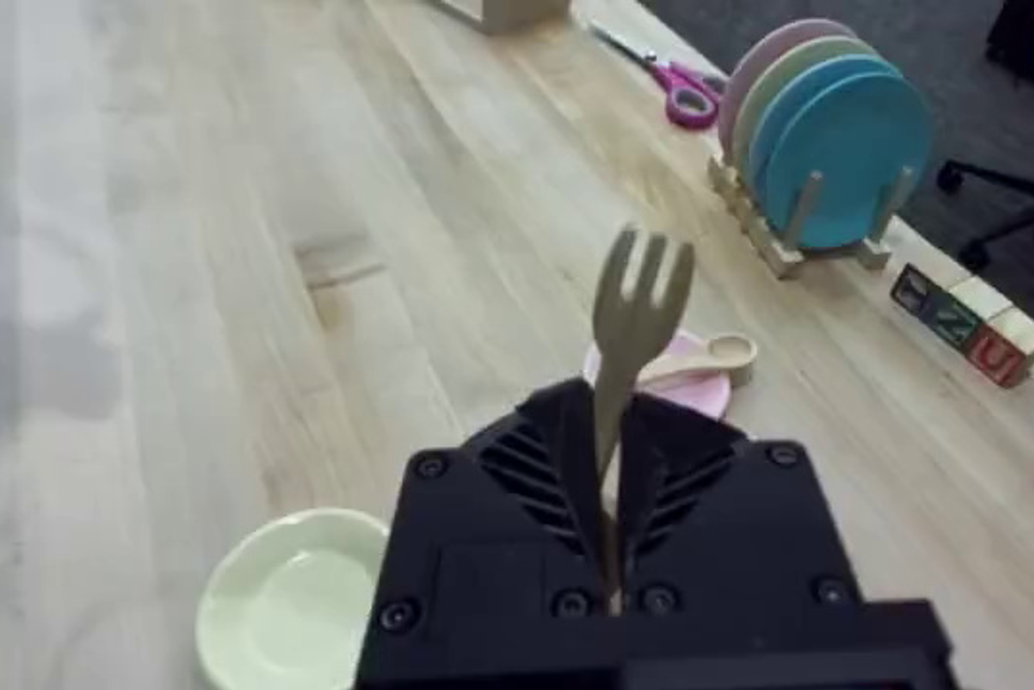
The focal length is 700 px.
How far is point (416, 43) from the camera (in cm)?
62.6
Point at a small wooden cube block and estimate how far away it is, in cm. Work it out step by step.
Pixel: (1011, 340)
Edges: (986, 375), (1029, 316)
Apparent size = √((1029 - 986)² + (375 - 316)²) = 73 px
Actual size ≈ 4.3 cm
Depth = focal length · actual size / apparent size = 700 · 4.3 / 73 = 41.2 cm
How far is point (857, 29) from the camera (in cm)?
300.1
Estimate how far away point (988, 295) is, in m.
0.427
